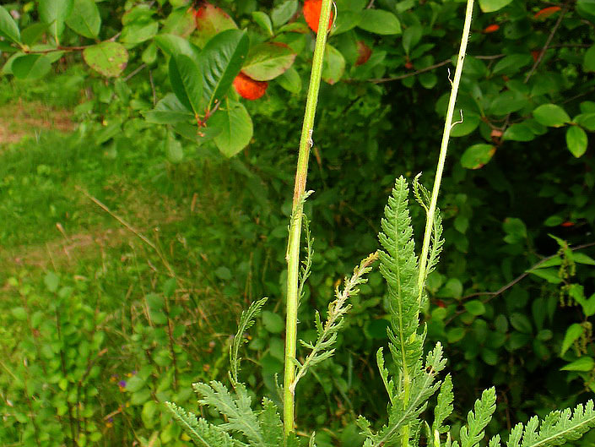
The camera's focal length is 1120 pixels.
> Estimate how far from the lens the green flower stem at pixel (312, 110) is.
Around 59.9 centimeters.
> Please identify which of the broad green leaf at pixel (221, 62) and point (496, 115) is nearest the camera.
The broad green leaf at pixel (221, 62), it seems.
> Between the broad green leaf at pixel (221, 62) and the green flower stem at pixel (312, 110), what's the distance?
~26.4 centimeters
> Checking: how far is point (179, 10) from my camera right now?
Estimated at 104.3 centimeters.
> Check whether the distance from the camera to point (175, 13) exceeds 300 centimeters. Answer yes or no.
No.
